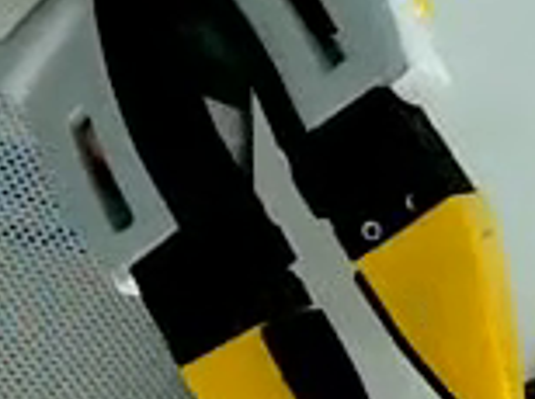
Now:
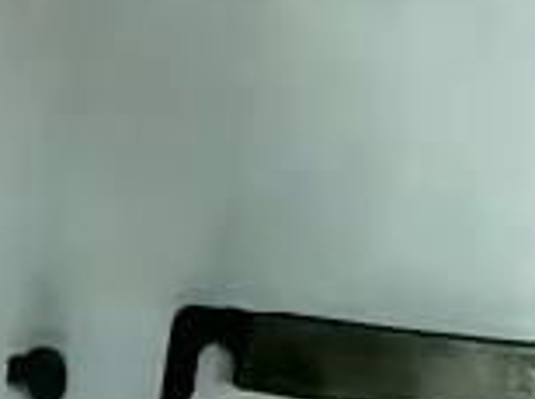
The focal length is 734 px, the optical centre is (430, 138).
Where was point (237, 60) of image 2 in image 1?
out of view
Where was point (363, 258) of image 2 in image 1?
out of view
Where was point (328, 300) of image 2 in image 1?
out of view
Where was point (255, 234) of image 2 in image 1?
out of view
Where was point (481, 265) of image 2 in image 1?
out of view
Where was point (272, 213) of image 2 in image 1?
out of view
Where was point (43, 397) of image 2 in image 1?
out of view
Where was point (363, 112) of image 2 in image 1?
out of view
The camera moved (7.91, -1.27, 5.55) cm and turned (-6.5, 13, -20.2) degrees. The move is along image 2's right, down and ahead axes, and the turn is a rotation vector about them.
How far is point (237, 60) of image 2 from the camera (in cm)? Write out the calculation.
In image 1: out of view, so can't triangulate
Depth ≈ 23.7 cm
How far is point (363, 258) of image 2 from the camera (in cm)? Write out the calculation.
In image 1: out of view, so can't triangulate
Depth ≈ 21.9 cm
